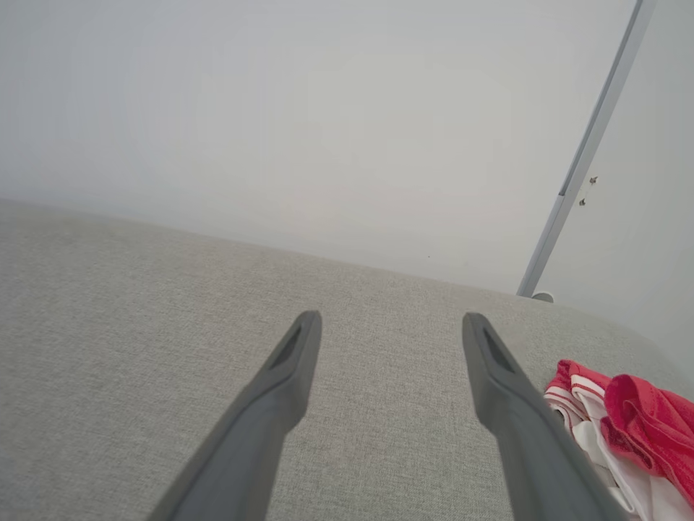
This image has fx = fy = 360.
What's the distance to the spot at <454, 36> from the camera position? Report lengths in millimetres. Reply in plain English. Relative to the camera, the spot at <454, 36> sits at a depth of 438 millimetres.
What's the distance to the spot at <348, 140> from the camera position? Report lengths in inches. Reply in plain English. The spot at <348, 140> appears at a camera distance of 20.5 inches.
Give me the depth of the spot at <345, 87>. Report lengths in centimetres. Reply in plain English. The depth of the spot at <345, 87> is 48.8 centimetres.
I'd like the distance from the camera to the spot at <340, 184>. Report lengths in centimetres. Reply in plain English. Relative to the camera, the spot at <340, 184> sits at a depth of 55.3 centimetres.
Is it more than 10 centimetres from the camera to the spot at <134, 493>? yes
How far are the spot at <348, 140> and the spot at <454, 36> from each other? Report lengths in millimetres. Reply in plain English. The estimated distance from the spot at <454, 36> to the spot at <348, 140> is 192 millimetres.
